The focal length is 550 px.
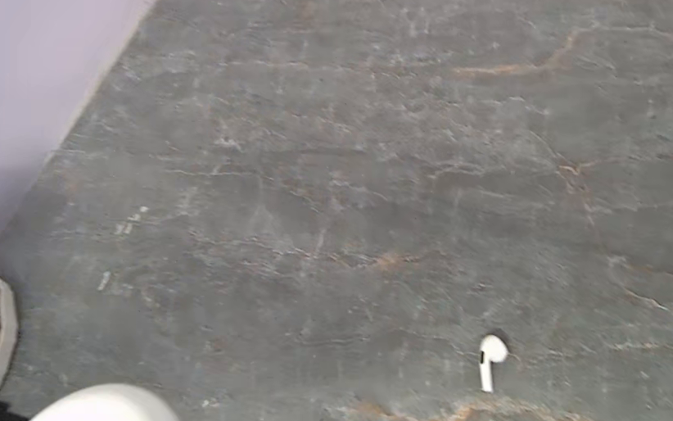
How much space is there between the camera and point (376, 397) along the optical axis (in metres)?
0.394

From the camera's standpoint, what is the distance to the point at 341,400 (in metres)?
0.403

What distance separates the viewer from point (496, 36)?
470mm

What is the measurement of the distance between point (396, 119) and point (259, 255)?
16.0 centimetres

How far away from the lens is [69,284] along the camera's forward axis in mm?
536

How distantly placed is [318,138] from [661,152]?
0.895ft

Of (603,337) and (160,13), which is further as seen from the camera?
(160,13)

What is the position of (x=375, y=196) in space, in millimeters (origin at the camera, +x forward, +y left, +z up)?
(454, -33, 13)

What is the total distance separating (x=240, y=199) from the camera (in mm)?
504

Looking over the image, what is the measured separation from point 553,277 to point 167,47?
0.475 meters

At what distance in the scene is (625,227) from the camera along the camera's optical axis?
0.375m

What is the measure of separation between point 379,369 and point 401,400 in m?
0.025

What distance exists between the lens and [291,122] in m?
0.516

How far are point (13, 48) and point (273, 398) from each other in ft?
1.530

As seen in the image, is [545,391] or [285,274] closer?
[545,391]

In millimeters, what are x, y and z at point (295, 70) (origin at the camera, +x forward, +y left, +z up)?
(540, 39, 133)

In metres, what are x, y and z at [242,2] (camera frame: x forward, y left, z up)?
(0.610, 0.106, 0.224)

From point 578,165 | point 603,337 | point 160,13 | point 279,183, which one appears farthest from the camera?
point 160,13

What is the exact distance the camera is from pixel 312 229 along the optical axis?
18.24 inches

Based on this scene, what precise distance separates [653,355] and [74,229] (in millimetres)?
511

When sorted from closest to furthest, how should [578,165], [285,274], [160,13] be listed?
1. [578,165]
2. [285,274]
3. [160,13]

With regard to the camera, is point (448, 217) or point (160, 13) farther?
point (160, 13)

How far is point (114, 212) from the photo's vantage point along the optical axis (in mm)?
553
